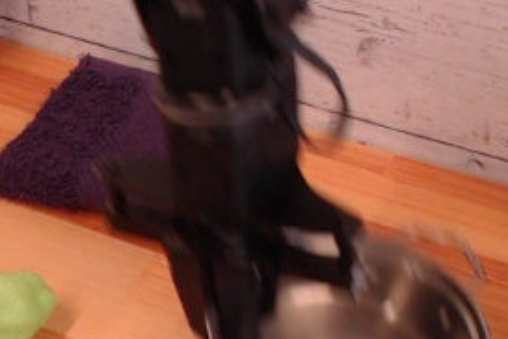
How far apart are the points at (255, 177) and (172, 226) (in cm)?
4.0
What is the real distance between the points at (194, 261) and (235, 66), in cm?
8.5
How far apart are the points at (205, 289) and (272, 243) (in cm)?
3.8
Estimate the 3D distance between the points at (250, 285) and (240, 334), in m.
0.029
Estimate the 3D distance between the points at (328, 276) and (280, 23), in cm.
9.0
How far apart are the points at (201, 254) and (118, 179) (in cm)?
4.1
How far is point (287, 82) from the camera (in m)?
0.386
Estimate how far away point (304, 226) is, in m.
0.378
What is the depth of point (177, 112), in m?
0.356
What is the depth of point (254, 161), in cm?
37.9
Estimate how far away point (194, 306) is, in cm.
42.4
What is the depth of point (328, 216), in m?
0.380
